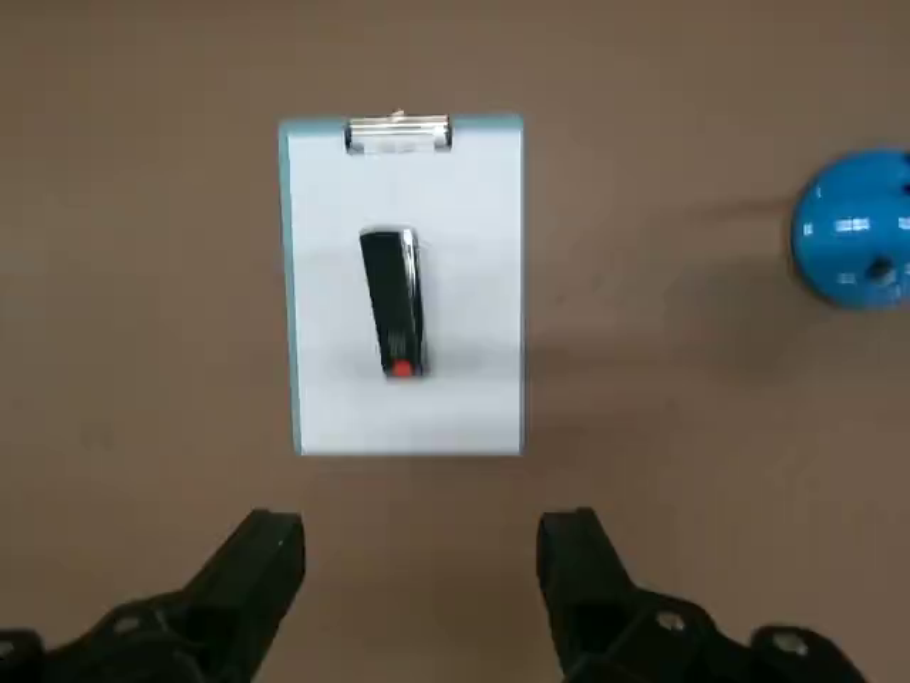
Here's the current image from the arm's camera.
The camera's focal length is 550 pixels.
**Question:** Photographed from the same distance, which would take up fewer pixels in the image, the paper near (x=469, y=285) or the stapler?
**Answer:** the stapler

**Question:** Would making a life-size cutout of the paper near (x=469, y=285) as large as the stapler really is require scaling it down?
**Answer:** yes

